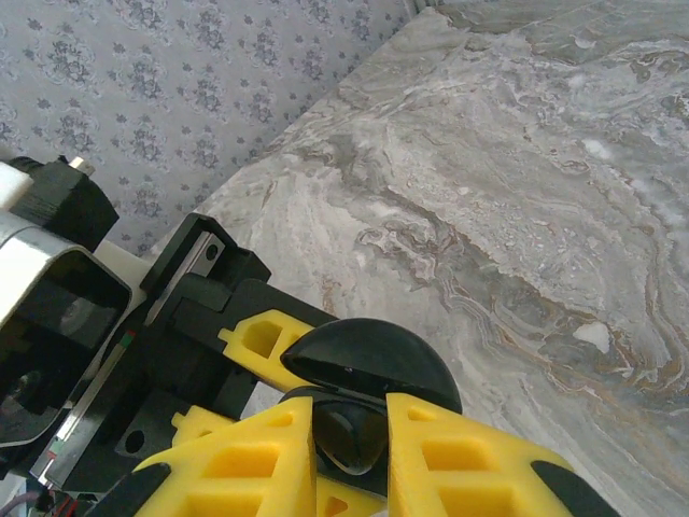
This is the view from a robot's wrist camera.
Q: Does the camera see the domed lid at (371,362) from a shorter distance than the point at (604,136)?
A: yes
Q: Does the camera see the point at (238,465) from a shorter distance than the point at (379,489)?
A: yes
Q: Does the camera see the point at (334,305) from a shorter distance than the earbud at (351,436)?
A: no
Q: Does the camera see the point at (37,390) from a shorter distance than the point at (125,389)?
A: yes
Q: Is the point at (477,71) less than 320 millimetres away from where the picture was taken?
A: no
